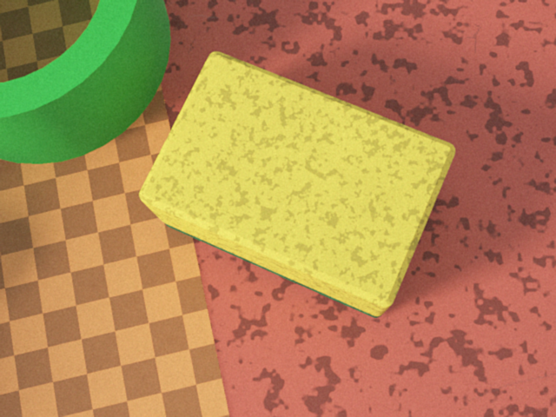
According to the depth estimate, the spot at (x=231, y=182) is 22 cm from the camera.
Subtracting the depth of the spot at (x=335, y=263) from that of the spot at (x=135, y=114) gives 5 cm.
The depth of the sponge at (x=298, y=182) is 22 cm.
